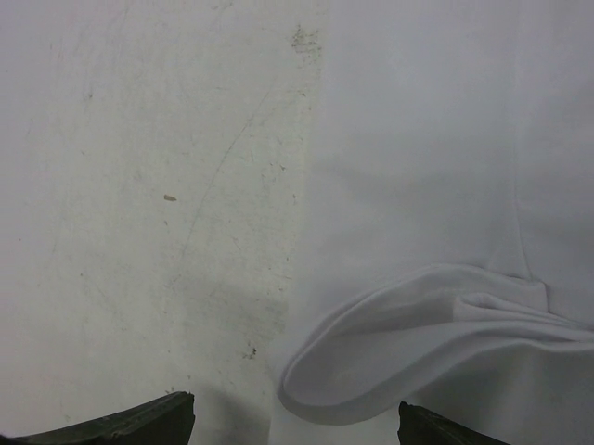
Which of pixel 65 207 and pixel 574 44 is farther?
pixel 65 207

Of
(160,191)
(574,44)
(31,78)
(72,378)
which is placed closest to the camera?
(574,44)

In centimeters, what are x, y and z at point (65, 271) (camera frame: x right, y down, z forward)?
(-18.6, 4.0, 29.3)

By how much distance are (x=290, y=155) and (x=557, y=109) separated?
104 millimetres

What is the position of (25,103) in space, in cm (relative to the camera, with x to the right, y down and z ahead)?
(-20.4, -8.9, 27.3)

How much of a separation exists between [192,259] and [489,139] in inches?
6.56

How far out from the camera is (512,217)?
0.132 metres

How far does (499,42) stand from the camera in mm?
124

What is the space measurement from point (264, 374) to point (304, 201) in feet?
0.348

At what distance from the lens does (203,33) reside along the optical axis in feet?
0.599

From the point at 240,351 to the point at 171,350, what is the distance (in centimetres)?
6.2

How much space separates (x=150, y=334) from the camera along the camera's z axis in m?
0.254

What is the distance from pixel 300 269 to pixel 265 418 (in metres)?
0.102

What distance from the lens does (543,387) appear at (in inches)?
5.22

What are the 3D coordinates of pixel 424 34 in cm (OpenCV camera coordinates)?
(4.8, -7.0, 13.5)

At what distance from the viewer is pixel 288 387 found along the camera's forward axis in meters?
0.191

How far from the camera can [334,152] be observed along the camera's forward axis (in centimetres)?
16.2

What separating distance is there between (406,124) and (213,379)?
19.1 centimetres

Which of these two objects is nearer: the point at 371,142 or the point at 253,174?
the point at 371,142

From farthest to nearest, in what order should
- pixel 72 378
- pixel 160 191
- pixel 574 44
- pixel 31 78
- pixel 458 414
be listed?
1. pixel 72 378
2. pixel 31 78
3. pixel 160 191
4. pixel 458 414
5. pixel 574 44

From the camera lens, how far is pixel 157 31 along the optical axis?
197 mm

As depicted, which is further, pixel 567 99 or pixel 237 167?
pixel 237 167

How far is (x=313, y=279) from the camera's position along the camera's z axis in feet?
0.589
